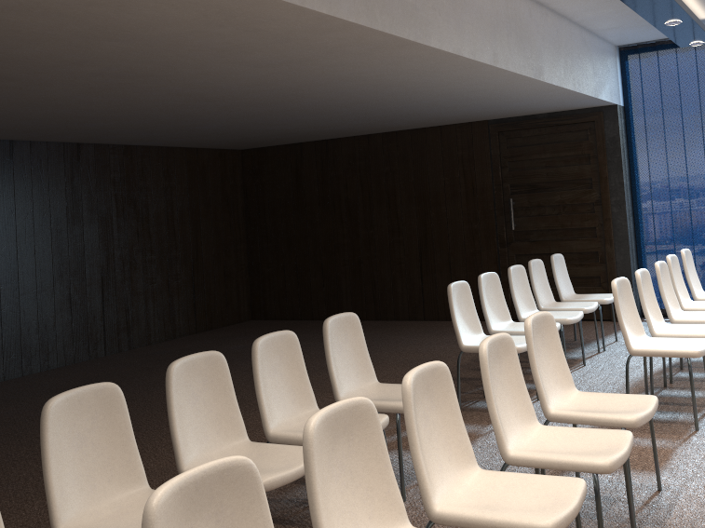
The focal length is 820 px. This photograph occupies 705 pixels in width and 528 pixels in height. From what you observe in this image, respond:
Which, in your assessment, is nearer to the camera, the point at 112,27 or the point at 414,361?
the point at 112,27

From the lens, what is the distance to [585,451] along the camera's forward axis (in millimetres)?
3319

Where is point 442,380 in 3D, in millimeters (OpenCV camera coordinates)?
(340, 430, 3112)

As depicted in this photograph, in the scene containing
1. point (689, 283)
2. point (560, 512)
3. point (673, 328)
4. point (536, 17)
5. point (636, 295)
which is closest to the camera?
point (560, 512)

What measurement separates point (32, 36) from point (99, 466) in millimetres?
2203

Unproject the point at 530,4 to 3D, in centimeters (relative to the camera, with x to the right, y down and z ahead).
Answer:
(149, -217, 659)

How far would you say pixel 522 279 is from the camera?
7153mm

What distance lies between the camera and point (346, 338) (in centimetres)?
473

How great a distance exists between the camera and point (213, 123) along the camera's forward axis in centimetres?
836

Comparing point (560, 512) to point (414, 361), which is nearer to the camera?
point (560, 512)

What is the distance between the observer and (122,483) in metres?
3.23

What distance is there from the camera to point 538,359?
13.3 feet

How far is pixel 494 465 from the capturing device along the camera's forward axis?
15.4ft

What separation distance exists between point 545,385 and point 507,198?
6.02 m

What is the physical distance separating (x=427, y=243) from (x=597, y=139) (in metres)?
2.54

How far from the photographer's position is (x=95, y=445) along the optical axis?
3189 mm

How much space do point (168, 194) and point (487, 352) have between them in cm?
791

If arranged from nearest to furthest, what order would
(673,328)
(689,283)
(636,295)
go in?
(673,328) < (689,283) < (636,295)

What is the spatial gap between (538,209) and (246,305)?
14.9 feet

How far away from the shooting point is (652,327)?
566 centimetres

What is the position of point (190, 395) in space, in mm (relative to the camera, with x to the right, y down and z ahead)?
(-693, 556, 3662)

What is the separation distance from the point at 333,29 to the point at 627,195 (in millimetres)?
5815

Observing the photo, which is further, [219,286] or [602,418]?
[219,286]
